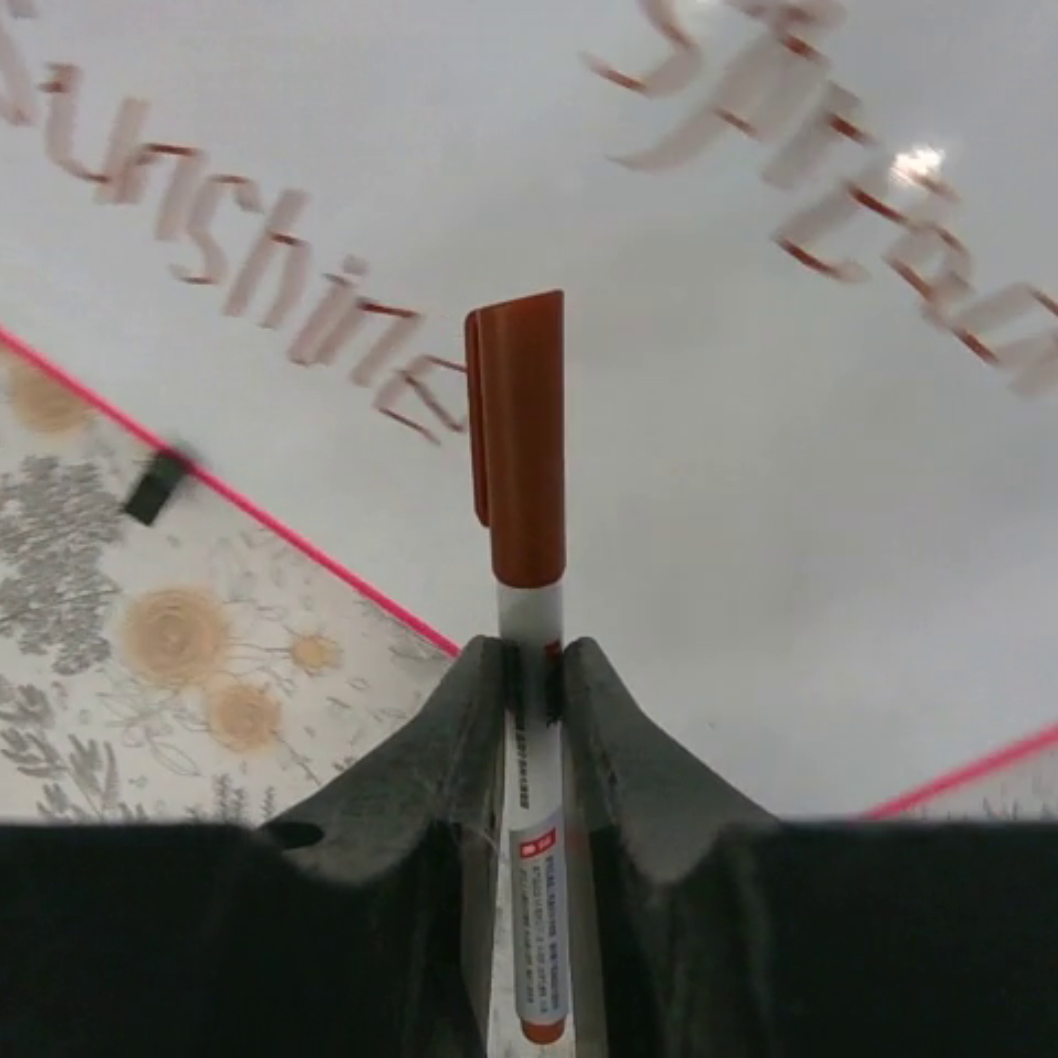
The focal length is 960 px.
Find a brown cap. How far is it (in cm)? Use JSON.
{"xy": [512, 331], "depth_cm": 12.7}
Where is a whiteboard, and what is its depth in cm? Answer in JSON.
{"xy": [915, 538], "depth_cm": 26.9}
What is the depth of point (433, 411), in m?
0.30
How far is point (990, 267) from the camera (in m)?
0.22
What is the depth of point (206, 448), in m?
0.34
